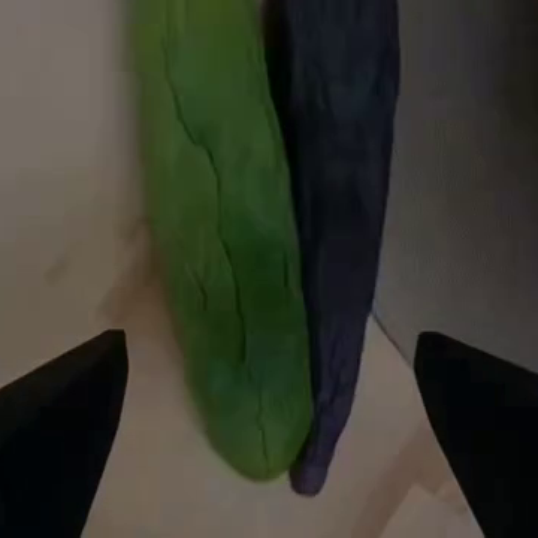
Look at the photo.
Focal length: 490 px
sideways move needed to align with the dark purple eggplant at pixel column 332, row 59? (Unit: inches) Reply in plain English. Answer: Roughly 0.6 inches right for the dark purple eggplant at pixel column 332, row 59.
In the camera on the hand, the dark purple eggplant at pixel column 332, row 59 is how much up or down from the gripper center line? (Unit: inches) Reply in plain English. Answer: About 2.6 inches up.
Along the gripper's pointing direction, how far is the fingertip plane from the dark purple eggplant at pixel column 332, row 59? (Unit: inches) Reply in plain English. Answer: 1.5 inches forward.
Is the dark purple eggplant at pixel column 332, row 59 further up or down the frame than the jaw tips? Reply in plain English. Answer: In the frame, the dark purple eggplant at pixel column 332, row 59 appears further up.
